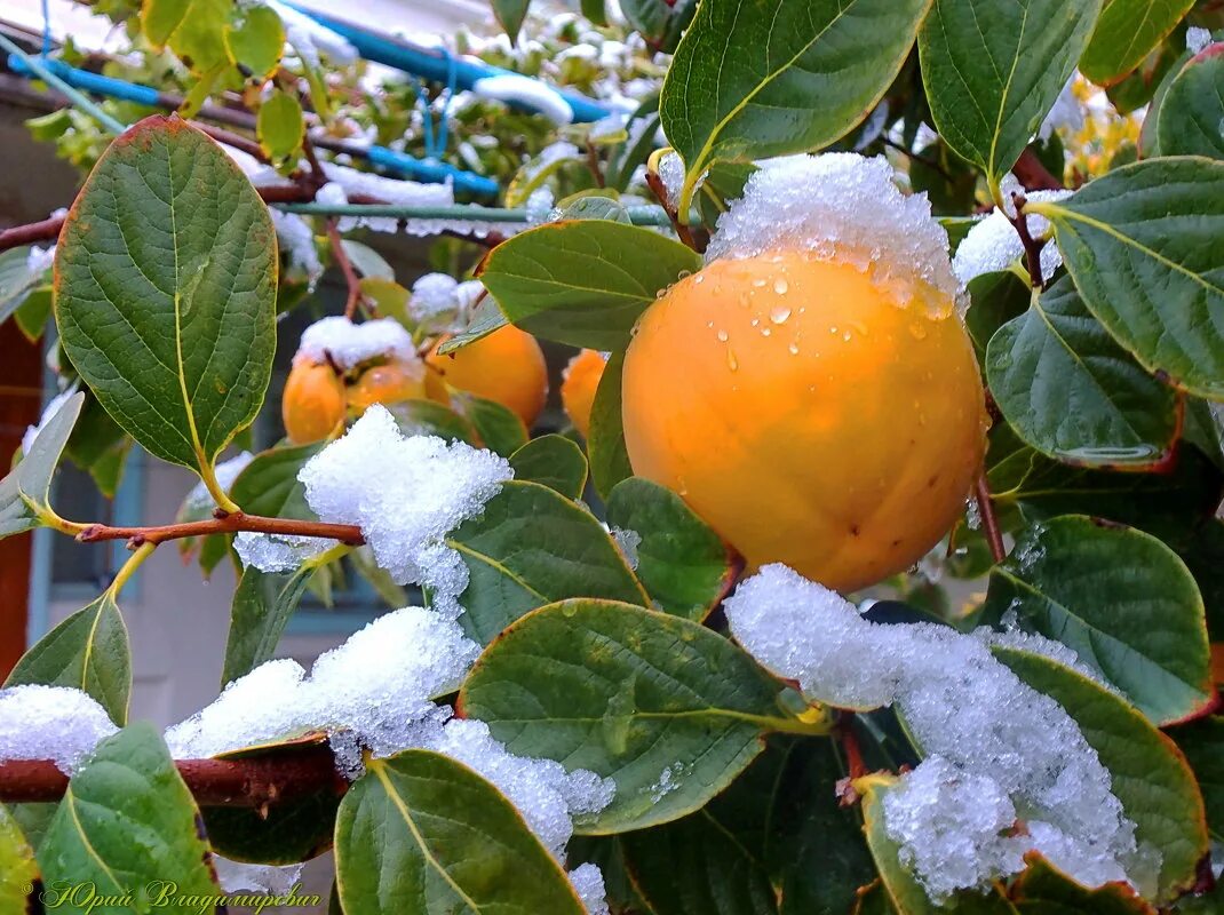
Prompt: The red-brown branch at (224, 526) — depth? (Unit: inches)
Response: 11.3 inches

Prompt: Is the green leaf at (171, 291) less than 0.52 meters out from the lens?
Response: Yes

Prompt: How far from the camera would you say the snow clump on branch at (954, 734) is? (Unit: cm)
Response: 25.3 centimeters

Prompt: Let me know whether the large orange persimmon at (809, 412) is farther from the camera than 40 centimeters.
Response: No

